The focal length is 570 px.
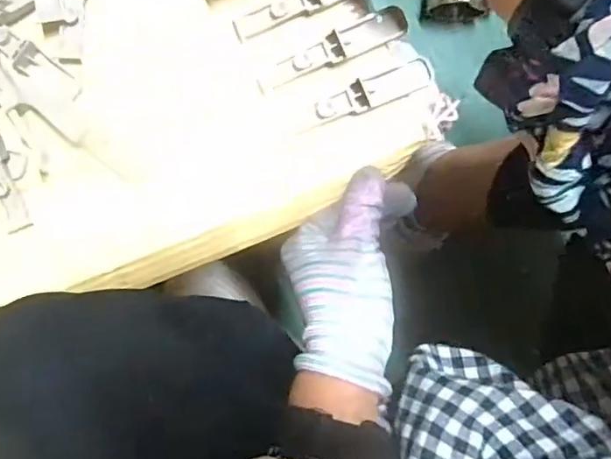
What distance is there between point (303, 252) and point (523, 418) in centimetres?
16.1

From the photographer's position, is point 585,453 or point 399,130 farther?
point 399,130

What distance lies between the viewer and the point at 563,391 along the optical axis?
0.407 meters

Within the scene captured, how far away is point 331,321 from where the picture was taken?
34.5 centimetres

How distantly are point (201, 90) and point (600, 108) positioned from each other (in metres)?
0.227

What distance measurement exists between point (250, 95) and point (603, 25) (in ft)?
0.659

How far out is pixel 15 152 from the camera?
367 millimetres

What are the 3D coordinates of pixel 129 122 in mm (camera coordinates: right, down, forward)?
(-122, -74, 374)

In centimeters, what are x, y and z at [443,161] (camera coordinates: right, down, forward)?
(11.9, -6.4, 54.6)

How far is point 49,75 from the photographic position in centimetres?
36.5

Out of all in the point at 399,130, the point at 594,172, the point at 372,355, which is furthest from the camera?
the point at 399,130

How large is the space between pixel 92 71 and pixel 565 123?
0.284m

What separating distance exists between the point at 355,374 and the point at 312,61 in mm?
195

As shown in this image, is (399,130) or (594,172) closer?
(594,172)

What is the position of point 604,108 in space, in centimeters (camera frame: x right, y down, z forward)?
(13.1, -5.7, 28.4)

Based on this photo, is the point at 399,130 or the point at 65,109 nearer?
the point at 65,109

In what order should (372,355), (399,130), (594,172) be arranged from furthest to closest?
(399,130) > (372,355) > (594,172)

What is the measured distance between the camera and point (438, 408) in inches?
15.35

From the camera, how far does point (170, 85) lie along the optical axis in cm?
37.8

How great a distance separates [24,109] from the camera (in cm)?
36.4

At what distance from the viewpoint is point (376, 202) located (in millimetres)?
371

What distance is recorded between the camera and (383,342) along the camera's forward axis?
1.179 feet
